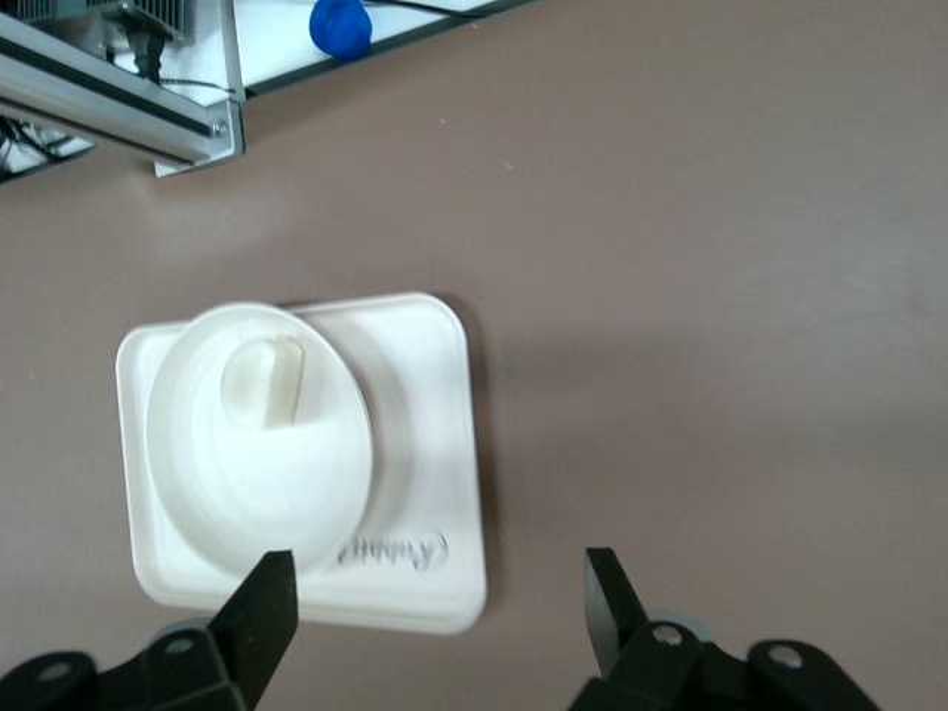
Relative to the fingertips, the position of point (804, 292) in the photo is higher.
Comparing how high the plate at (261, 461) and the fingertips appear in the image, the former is higher.
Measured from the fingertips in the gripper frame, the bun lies 13 centimeters left, 2 centimeters up and 21 centimeters forward.
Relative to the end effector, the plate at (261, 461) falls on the left.
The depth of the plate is 43 centimeters.
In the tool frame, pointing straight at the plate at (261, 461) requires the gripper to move down.
